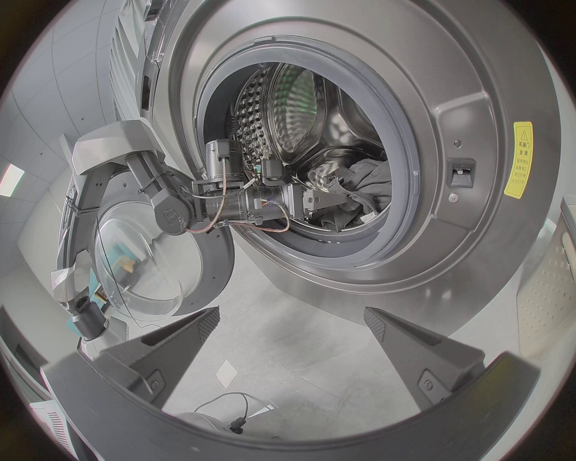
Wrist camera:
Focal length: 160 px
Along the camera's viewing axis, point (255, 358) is 46cm out.
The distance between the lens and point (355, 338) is 39cm.
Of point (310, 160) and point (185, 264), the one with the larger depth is point (310, 160).
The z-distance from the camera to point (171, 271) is 34cm.
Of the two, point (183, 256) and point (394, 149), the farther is point (183, 256).
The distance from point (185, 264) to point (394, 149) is 45cm.
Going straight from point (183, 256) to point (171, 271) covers 7cm.
